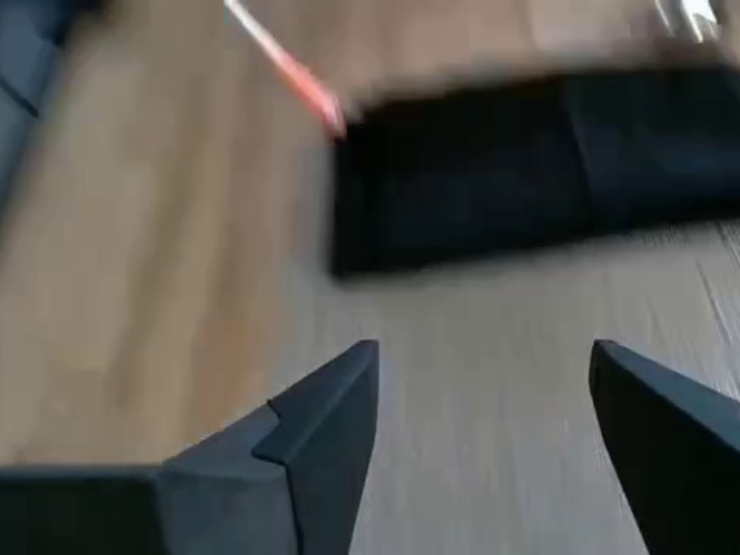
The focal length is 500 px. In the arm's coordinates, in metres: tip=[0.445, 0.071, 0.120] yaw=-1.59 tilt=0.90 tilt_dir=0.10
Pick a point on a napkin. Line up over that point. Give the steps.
Napkin: pixel (552, 162)
Spot straight below the gripper: (511, 468)
Offset right in the image: about 0.032 m
Offset up in the image: about 0.157 m
Image right, in the arm's axes = (cos(yaw), sin(yaw)) = (cos(-1.59), sin(-1.59)) = (-0.019, -1.000)
Image up, in the arm's axes = (-sin(yaw), cos(yaw)) = (1.000, -0.019)
Move = offset right * image right + offset up * image up = 0.032 * (-0.019, -1.000) + 0.157 * (1.000, -0.019) = (0.156, -0.035) m
Target = tip + move = (0.445, 0.071) + (0.156, -0.035) = (0.601, 0.036) m
Length of the move = sqrt(0.156^2 + (-0.035)^2) = 0.160 m
Lined up already (within 0.02 m)? 0.160 >= 0.02, so no
